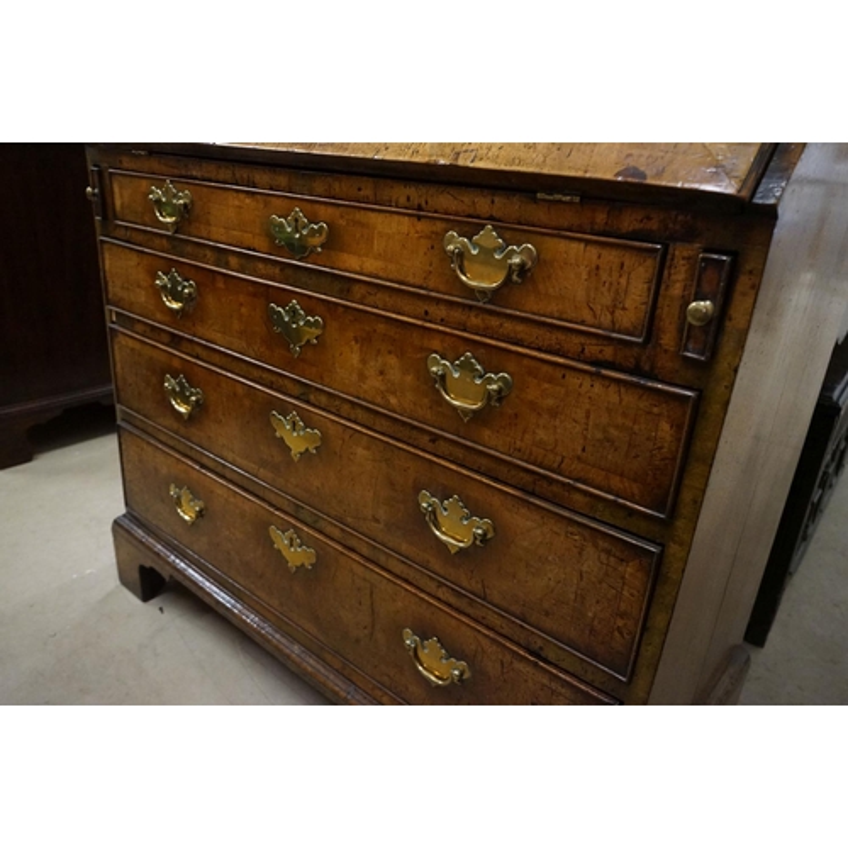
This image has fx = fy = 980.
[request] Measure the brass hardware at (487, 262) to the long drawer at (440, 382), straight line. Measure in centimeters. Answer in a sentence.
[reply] The real-world distance between the brass hardware at (487, 262) and the long drawer at (440, 382) is approximately 15.8 centimeters.
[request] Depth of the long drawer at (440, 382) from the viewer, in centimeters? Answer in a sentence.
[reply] In camera coordinates, the long drawer at (440, 382) has a depth of 113.1 centimeters.
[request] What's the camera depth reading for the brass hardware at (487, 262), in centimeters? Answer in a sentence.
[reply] The brass hardware at (487, 262) lies at roughly 105.0 centimeters from the camera.
